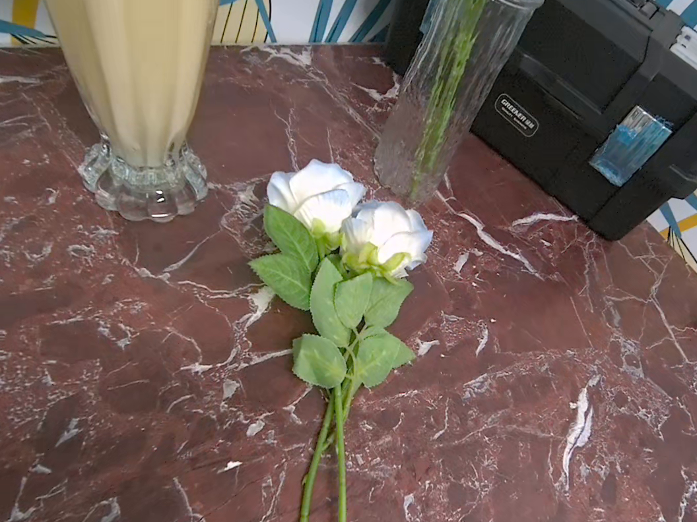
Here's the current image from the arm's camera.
open gripper how much for the rose near (384,239)? (in centimetres) Number only. 7
I want to know how far the green stem near (318,451) is from the camera. (in centimetres) Number only. 30
In three-dimensional space, how far apart are the rose near (384,239) and the green stem near (318,451)? (in centimetres) Number only. 16
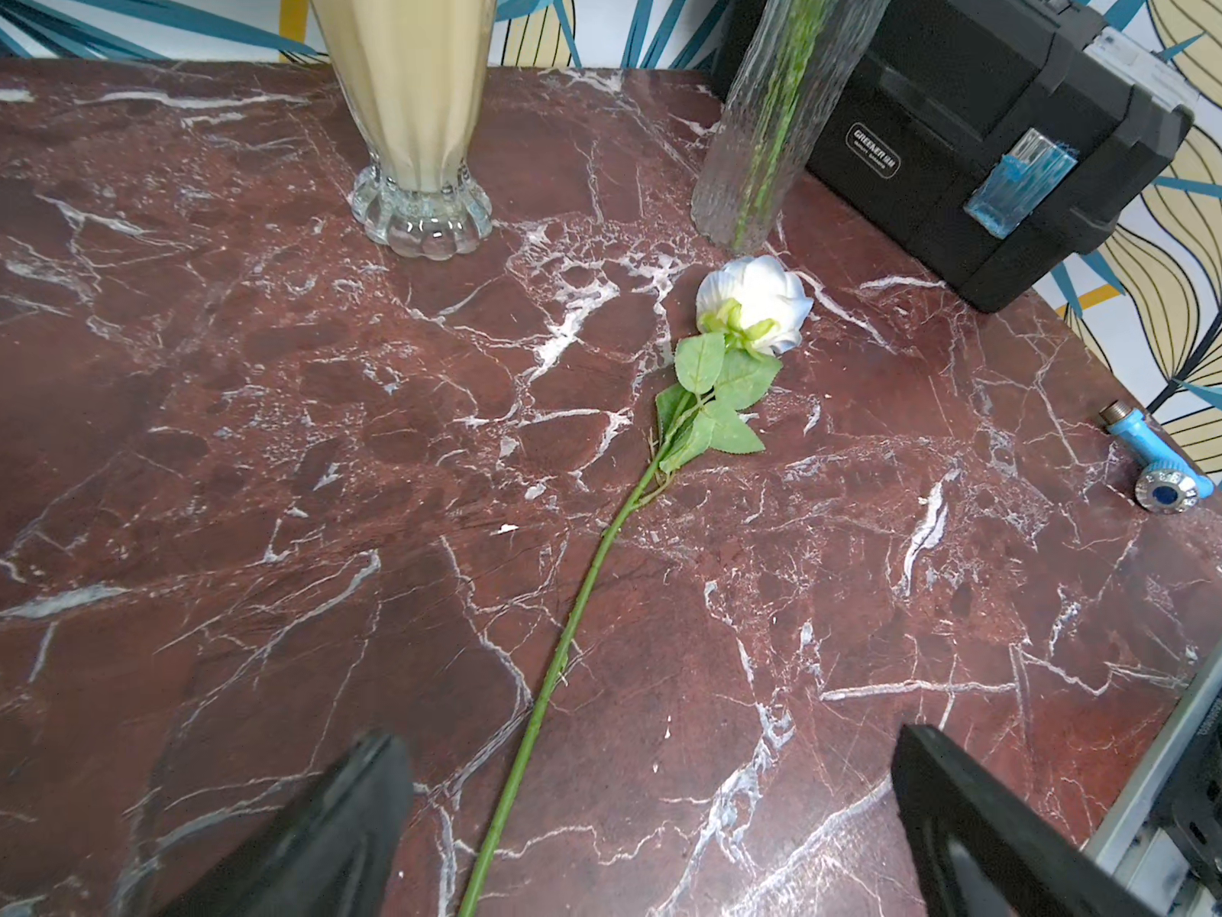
I want to know how far the rose near (755,303) is from the camera. (in centimetres) Number only. 35
